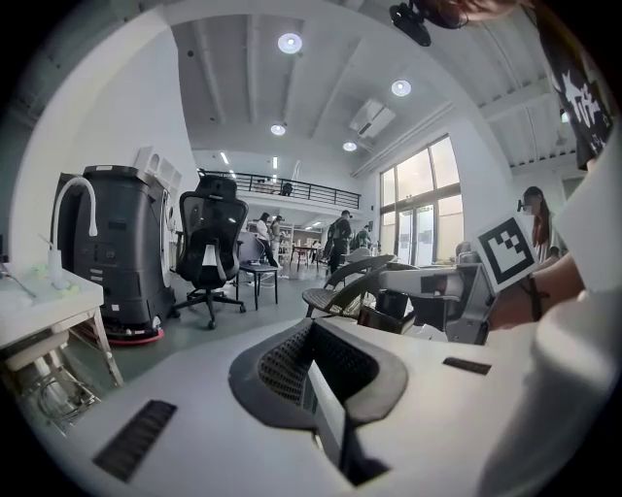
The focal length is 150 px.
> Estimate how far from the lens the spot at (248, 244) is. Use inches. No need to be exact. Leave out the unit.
67
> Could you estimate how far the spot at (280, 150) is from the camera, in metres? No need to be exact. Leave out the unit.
5.35
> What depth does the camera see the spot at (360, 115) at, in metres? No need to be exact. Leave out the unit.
3.65
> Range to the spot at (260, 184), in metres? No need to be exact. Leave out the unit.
5.53
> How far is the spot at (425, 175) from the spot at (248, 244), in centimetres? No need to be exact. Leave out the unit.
537
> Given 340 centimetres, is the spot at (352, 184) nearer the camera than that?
No.
